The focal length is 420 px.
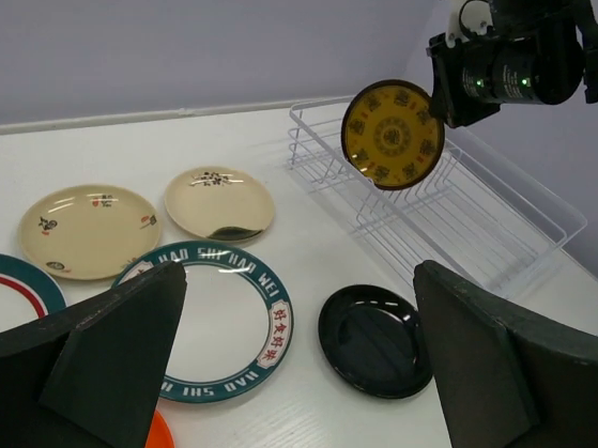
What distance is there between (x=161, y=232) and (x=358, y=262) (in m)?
0.27

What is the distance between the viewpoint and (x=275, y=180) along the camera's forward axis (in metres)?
0.67

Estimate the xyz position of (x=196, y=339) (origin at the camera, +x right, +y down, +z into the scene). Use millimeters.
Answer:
(-108, 121, 445)

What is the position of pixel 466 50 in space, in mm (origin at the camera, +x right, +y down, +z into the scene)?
(163, -168, 395)

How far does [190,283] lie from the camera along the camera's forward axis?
1.611 ft

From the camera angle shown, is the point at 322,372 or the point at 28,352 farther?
the point at 322,372

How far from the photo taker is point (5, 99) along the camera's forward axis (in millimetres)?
590

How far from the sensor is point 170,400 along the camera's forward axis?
0.38m

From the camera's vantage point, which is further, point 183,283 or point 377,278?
point 377,278

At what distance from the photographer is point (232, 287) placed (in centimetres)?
50.4

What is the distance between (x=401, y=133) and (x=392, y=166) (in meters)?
0.05

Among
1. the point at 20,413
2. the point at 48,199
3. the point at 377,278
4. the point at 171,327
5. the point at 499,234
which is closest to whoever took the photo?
the point at 20,413

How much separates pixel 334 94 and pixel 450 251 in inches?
18.69

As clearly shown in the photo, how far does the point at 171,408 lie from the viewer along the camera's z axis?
1.294 feet

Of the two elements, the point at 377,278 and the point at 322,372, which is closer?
the point at 322,372

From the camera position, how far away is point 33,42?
0.56 m

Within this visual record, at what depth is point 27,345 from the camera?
0.07 m

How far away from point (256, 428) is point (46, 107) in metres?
0.54

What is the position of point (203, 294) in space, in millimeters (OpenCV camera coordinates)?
(-109, 81, 487)

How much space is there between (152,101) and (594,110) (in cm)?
76.3

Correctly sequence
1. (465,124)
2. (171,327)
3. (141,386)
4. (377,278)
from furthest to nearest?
(377,278)
(465,124)
(171,327)
(141,386)

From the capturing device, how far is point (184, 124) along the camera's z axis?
714mm

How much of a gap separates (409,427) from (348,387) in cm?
7.5
